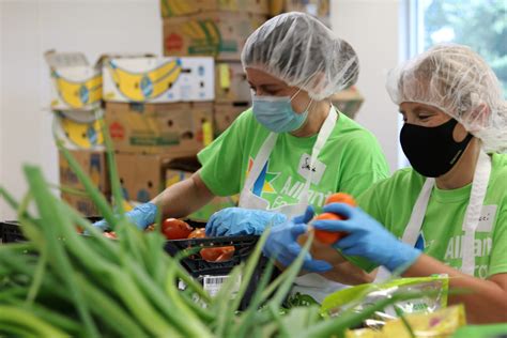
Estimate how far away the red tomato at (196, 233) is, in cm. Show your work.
Edges: (188, 235), (206, 235)
True size ~ 4.5 cm
Size in the image = 206 - 188 = 18 px
Focal length ~ 780 px
Distance = focal length * true size / size in the image = 780 * 4.5 / 18 = 195.0 cm
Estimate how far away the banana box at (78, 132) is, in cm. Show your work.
Edges: (57, 130), (102, 130)
True size ~ 28.1 cm
Size in the image = 102 - 57 = 45 px
Distance = focal length * true size / size in the image = 780 * 28.1 / 45 = 487.1 cm
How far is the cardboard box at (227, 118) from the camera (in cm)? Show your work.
Edges: (213, 106), (249, 105)
True size ~ 21.3 cm
Size in the image = sqrt((249 - 213)**2 + (106 - 105)**2) = 36 px
Distance = focal length * true size / size in the image = 780 * 21.3 / 36 = 461.5 cm
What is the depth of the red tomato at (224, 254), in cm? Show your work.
Edges: (215, 260), (234, 246)
True size ~ 5.0 cm
Size in the image = sqrt((234 - 215)**2 + (260 - 246)**2) = 24 px
Distance = focal length * true size / size in the image = 780 * 5.0 / 24 = 162.5 cm
